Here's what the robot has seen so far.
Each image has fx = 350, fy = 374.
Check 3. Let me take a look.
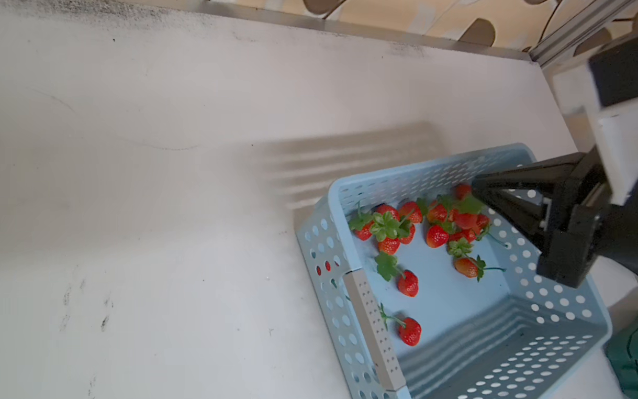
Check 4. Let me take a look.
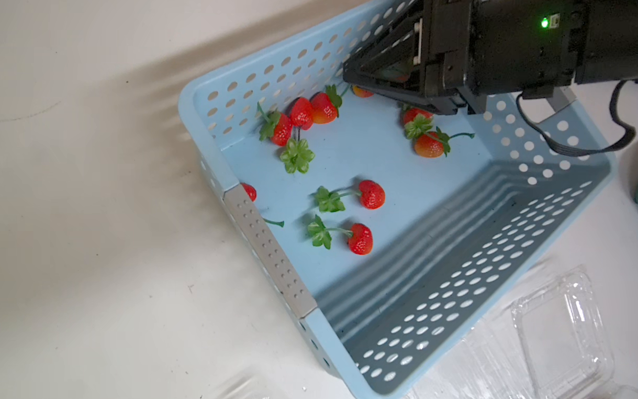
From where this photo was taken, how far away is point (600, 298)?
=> 38.1 centimetres
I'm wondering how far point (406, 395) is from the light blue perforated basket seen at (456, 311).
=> 8.8 centimetres
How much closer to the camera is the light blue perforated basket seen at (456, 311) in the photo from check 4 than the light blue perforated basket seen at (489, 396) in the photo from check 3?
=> 7.3 centimetres
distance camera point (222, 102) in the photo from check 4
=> 23.8 centimetres
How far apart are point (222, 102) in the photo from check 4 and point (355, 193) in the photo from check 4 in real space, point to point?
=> 13.6 centimetres
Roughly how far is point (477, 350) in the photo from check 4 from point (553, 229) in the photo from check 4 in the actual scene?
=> 11.3 centimetres
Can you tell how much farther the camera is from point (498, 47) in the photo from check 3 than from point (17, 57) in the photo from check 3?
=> 44.7 centimetres
